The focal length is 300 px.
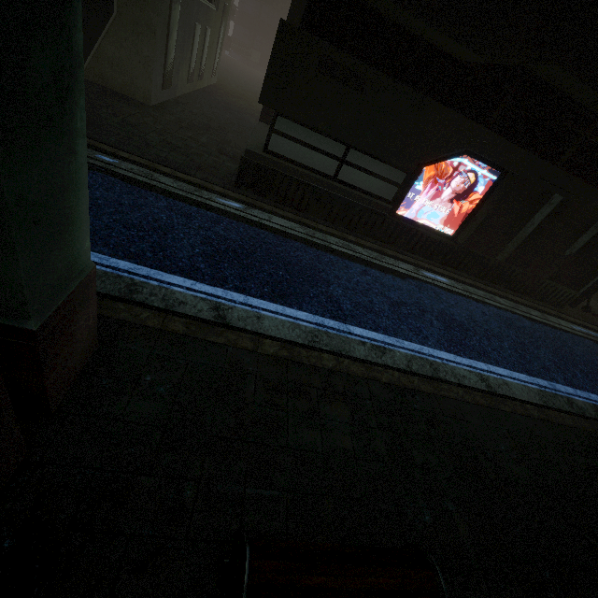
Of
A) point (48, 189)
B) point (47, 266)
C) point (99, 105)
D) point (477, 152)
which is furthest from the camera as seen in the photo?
point (99, 105)

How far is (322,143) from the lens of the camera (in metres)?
7.57

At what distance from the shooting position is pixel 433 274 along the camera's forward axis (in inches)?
347

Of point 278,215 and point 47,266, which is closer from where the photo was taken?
point 47,266

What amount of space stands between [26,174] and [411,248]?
8991 mm

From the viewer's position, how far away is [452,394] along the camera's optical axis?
4898 millimetres

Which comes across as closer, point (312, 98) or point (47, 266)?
point (47, 266)

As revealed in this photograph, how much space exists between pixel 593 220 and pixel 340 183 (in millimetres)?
7491

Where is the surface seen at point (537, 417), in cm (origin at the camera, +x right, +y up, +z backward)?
(427, -211, -534)

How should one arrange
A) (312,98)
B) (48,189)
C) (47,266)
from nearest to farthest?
(48,189), (47,266), (312,98)

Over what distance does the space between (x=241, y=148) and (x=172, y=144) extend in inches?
116

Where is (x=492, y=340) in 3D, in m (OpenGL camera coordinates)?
(4.53, -0.97, -6.99)

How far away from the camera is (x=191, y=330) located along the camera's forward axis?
12.6 feet

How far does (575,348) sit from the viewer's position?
866 centimetres

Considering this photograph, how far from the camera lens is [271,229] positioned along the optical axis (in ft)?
22.7

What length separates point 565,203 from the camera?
8.31 metres

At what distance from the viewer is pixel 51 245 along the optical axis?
1942mm

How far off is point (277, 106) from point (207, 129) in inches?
208

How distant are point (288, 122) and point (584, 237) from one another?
936cm

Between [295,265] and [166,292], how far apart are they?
2681 millimetres

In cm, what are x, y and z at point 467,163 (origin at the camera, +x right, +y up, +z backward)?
(430, 347, -762)

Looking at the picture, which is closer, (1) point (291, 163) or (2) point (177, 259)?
(2) point (177, 259)

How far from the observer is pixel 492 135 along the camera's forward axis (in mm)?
7234
